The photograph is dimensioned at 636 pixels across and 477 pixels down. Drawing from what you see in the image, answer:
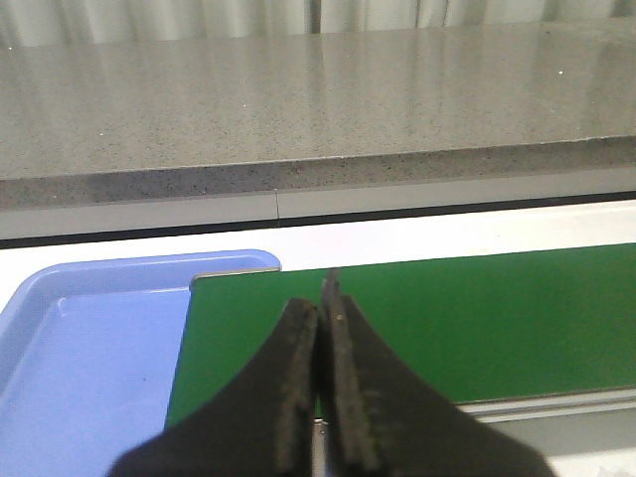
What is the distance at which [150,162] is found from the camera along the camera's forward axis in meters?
0.574

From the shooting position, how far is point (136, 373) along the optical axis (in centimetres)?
43.0

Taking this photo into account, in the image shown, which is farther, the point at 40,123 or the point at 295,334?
the point at 40,123

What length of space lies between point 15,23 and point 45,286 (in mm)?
836

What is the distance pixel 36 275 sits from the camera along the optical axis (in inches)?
19.78

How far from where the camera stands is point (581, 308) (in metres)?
0.383

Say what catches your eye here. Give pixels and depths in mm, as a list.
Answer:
- belt [447, 319]: 382 mm
- blue tray [70, 368]: 439 mm

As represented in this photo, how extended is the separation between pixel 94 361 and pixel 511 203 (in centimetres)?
51.6

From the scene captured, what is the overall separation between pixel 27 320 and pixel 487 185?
1.754 feet

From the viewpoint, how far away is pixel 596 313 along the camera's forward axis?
377mm

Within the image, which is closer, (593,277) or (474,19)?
(593,277)

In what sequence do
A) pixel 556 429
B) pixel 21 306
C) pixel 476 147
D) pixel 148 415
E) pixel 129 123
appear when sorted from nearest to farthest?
pixel 556 429 → pixel 148 415 → pixel 21 306 → pixel 476 147 → pixel 129 123

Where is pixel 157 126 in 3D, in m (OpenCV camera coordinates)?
(-0.221, -0.123, 0.670)

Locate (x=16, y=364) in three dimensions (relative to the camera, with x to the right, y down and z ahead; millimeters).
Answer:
(-270, 132, 439)

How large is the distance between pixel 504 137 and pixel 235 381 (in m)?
0.584

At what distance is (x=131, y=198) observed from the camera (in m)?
0.579

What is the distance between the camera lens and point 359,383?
0.077m

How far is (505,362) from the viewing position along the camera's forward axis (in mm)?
345
